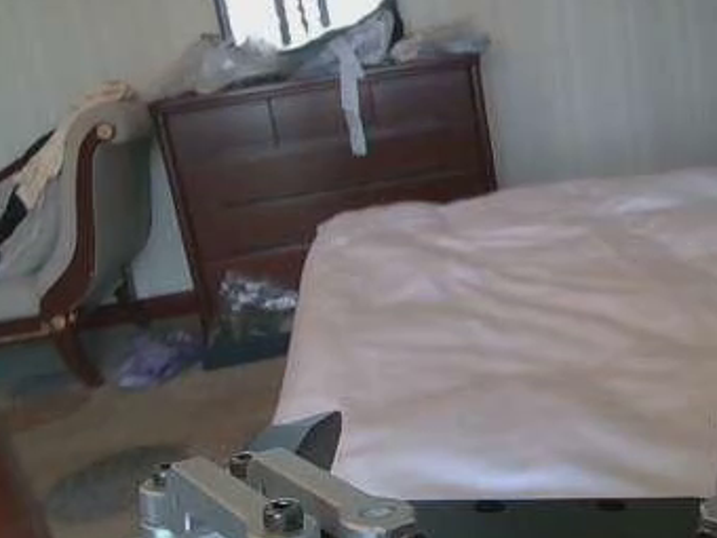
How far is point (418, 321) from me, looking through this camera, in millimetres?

About 963mm

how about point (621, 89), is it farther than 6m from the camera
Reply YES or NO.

NO

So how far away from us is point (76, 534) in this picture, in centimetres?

About 200.2cm

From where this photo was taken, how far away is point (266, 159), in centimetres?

About 305.2cm

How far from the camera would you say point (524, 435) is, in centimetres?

About 63.4cm

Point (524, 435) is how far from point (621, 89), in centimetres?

About 315.9cm

